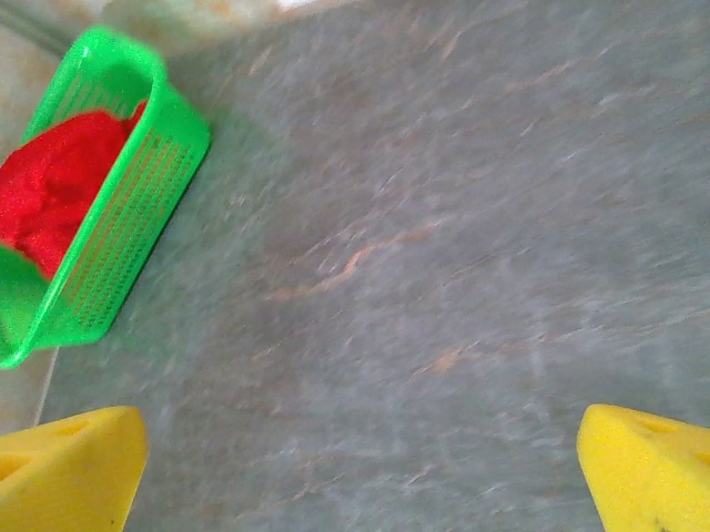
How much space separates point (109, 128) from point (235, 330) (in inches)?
12.42

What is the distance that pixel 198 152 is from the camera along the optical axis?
1.595 ft

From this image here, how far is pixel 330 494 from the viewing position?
329 mm

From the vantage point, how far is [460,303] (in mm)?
311

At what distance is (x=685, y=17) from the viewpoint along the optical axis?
0.28m

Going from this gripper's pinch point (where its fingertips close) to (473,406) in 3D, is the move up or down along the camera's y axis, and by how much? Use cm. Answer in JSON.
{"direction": "down", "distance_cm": 6.1}

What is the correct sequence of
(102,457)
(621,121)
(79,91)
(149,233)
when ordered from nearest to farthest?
(102,457)
(621,121)
(149,233)
(79,91)

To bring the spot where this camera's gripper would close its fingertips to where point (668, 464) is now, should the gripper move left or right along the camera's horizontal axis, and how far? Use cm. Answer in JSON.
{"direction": "right", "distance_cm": 4.8}

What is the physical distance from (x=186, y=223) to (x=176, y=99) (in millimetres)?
136

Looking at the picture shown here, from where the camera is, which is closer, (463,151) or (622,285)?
(622,285)

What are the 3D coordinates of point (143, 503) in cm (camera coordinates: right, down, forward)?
(-21.7, 24.3, 43.2)

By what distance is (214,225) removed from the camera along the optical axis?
47.3cm

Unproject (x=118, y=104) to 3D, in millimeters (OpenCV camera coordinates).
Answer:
(-334, -218, 594)

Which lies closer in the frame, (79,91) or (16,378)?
(79,91)

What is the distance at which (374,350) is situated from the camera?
33.7cm

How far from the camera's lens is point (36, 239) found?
0.47 m

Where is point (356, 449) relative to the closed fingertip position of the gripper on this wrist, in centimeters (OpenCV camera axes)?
(-0.3, 10.6, 23.3)

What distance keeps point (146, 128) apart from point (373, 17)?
244 mm

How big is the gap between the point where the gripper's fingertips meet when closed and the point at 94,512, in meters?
0.05

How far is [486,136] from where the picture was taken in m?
0.33

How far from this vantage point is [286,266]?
40.5 centimetres

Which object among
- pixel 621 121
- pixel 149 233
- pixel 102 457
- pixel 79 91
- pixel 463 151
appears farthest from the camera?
pixel 79 91

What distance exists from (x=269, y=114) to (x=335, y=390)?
0.983 ft

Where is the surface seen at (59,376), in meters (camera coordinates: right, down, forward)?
(-0.398, 0.151, 0.570)

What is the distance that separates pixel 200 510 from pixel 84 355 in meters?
0.28

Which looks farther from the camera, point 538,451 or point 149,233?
point 149,233

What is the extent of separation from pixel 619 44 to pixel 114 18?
2.014ft
